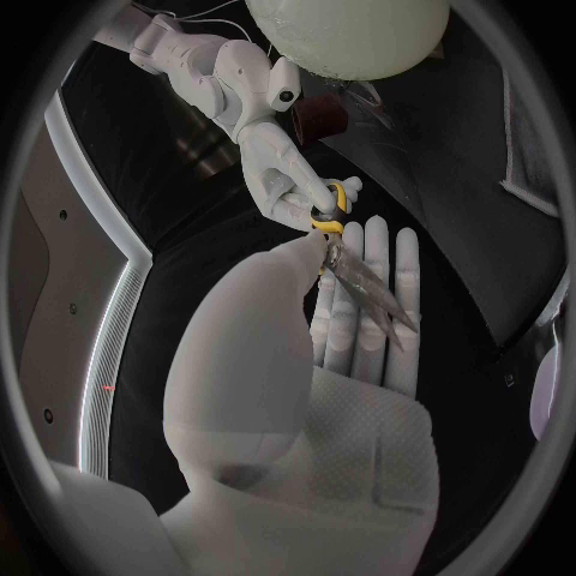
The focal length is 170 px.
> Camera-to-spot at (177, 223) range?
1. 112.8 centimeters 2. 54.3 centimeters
1
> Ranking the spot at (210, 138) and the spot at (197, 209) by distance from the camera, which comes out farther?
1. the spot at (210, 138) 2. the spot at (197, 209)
2
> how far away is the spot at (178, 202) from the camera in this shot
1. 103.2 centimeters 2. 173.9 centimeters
1
